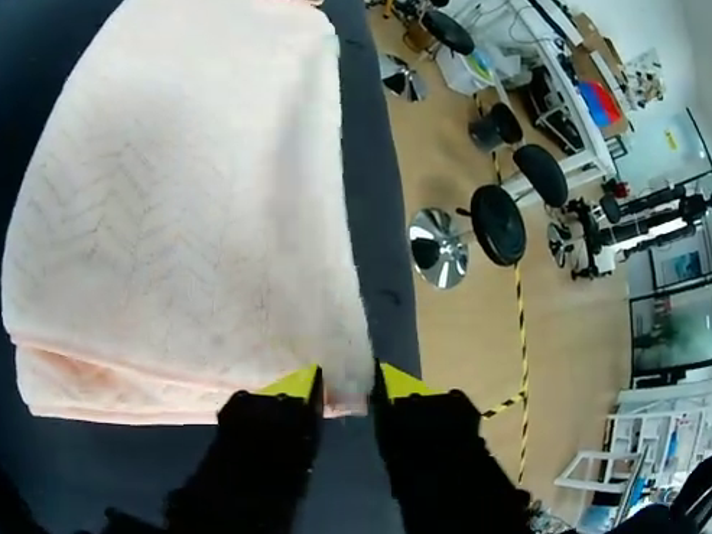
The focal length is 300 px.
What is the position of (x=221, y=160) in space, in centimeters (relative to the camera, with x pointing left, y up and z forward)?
(8.2, 6.5, 16.5)

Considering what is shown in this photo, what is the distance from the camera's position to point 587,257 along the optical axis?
2.086 meters

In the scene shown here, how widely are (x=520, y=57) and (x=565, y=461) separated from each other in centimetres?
333.7

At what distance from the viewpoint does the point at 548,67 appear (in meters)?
1.103

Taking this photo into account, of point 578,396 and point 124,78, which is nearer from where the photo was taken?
point 124,78

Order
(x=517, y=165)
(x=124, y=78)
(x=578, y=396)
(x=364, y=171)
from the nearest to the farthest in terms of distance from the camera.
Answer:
(x=124, y=78) → (x=364, y=171) → (x=517, y=165) → (x=578, y=396)

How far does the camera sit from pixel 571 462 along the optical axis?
1701 millimetres

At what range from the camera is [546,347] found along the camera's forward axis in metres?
1.655

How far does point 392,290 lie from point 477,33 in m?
2.546

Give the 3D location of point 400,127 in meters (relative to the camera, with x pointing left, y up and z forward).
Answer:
(-0.219, 0.675, 1.358)

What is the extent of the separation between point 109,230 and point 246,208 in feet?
0.270

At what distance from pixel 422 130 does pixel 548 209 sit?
132.1cm

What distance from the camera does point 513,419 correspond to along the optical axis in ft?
4.561

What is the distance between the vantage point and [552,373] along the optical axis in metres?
1.656

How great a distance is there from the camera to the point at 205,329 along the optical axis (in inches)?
5.41

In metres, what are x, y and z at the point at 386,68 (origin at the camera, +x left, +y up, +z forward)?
(-0.167, 1.072, 1.389)

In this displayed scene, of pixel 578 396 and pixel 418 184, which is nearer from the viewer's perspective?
pixel 418 184

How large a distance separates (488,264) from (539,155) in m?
0.721

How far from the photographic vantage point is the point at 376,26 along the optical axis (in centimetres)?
150.4

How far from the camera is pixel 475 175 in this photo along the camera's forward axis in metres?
1.565

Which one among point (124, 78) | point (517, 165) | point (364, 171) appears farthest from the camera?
point (517, 165)

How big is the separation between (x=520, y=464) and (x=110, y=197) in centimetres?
211.1

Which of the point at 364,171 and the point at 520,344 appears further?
the point at 520,344
